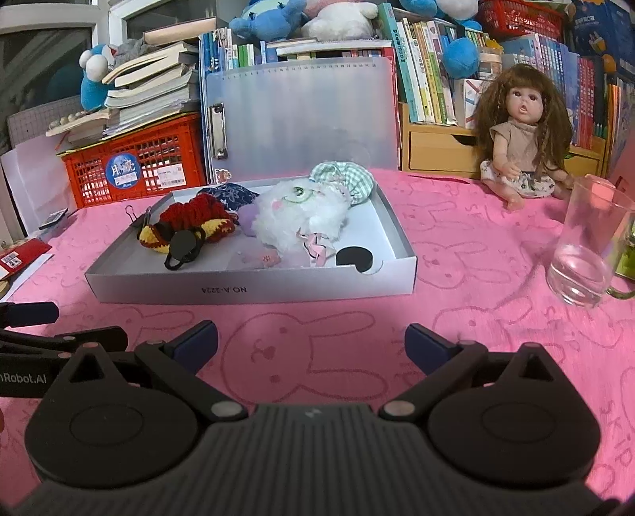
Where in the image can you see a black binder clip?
(137, 216)

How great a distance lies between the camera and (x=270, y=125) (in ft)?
1.541

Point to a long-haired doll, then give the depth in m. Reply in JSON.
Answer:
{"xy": [520, 135], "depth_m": 0.367}

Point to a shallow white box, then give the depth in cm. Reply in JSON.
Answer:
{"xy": [278, 288], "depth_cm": 22.1}

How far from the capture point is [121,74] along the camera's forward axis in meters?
0.400

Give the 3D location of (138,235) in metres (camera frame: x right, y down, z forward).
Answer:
(-0.218, -0.022, 0.321)

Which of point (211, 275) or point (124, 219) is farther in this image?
point (124, 219)

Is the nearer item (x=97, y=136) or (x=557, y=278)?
(x=557, y=278)

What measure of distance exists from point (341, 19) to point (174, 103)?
342mm

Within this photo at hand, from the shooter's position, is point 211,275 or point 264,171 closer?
point 211,275

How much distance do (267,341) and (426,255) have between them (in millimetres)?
174

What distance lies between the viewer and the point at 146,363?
69 millimetres

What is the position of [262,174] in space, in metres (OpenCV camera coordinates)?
(-0.091, -0.137, 0.497)

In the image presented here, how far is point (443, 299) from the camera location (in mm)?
220

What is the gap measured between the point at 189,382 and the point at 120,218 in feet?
1.650

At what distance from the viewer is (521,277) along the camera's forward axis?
0.231 meters

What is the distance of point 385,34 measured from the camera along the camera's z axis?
1.429ft

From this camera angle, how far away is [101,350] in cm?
6.9

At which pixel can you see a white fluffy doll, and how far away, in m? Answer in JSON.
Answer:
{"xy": [302, 214], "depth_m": 0.271}

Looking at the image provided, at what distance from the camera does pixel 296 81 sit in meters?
0.439

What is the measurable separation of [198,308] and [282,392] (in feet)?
0.357

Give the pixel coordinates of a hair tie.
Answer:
[183, 246]

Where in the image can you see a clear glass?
(587, 246)
